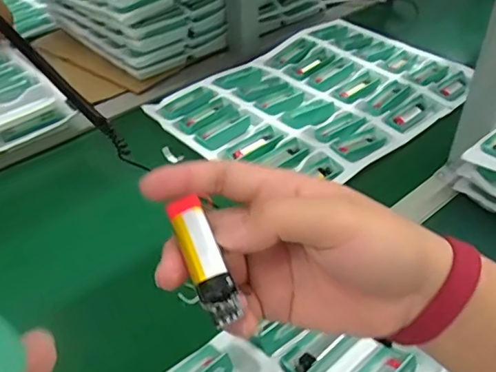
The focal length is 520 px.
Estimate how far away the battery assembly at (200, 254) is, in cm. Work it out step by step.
Endpoints: (178, 199), (231, 324)
True span ≈ 6.5 cm
Span in the image = √((231 - 178)² + (324 - 199)²) = 136 px
Distance from the camera = focal length · true span / span in the image = 520 · 6.5 / 136 = 24.9 cm
